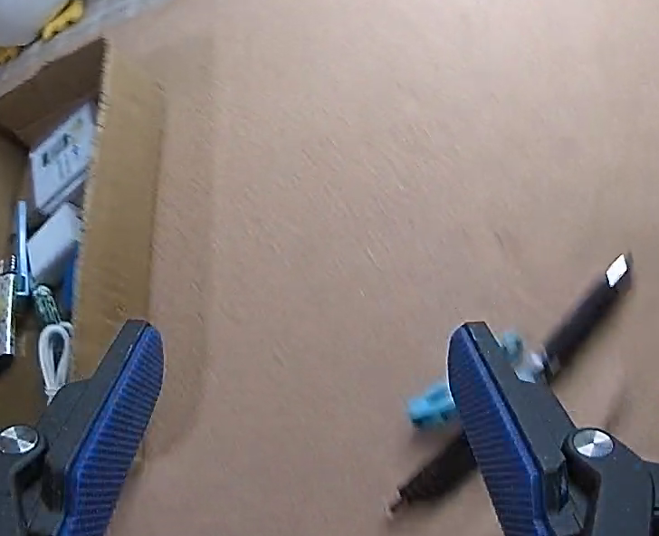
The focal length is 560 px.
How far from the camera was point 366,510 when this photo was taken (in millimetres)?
240

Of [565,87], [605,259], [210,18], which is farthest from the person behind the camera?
[210,18]

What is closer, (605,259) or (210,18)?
(605,259)

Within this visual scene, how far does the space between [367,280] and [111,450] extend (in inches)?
7.74

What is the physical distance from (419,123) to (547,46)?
8.3cm

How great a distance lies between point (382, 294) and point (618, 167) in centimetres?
12.9

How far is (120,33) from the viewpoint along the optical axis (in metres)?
0.43

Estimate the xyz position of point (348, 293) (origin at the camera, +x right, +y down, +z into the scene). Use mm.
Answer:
(10, 13, 275)

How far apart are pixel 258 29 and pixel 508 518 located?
352 mm

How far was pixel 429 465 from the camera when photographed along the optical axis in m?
0.23

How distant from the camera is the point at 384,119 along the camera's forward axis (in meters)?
0.29

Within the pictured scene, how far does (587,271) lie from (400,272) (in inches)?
3.47

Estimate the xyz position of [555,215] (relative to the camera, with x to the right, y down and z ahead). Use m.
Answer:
(0.105, -0.022, 0.243)

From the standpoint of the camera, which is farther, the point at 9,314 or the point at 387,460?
the point at 9,314

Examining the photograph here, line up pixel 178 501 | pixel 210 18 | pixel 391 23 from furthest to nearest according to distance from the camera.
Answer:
pixel 210 18
pixel 391 23
pixel 178 501

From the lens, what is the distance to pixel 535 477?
0.07 metres

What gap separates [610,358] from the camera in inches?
8.50

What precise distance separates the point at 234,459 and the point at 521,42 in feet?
0.88

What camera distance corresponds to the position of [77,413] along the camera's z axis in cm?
8.5

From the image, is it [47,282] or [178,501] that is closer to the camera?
[178,501]

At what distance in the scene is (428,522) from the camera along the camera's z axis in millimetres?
227

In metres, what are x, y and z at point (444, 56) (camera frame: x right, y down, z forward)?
(0.066, -0.116, 0.290)

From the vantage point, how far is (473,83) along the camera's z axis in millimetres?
278
